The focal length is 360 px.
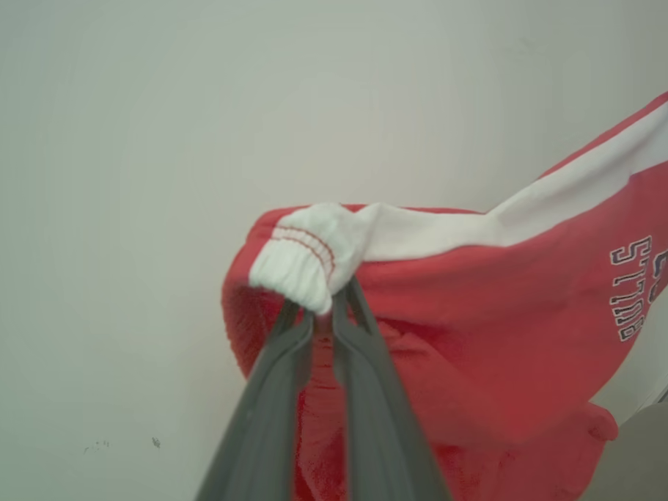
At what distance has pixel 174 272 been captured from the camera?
0.819 ft

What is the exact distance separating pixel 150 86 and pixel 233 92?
2.39 inches

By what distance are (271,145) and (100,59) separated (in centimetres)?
13.3

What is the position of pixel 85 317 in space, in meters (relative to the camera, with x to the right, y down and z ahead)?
(-0.160, 0.043, 0.218)

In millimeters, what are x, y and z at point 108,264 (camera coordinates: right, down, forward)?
(-148, 9, 226)

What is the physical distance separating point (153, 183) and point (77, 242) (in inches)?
2.59

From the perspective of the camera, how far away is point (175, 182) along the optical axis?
0.27 meters

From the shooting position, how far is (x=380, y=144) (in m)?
0.36

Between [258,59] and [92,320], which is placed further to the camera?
[258,59]

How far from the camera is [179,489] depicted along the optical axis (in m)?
0.26

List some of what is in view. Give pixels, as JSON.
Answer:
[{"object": "soft red garment", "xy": [493, 322]}]

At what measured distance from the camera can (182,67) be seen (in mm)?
265

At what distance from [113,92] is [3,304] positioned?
156mm

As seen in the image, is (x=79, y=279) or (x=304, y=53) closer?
(x=79, y=279)

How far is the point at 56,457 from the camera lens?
21.3 cm

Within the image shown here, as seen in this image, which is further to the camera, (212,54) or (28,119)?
(212,54)

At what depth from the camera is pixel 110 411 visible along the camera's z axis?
0.23 m

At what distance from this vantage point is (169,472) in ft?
0.84
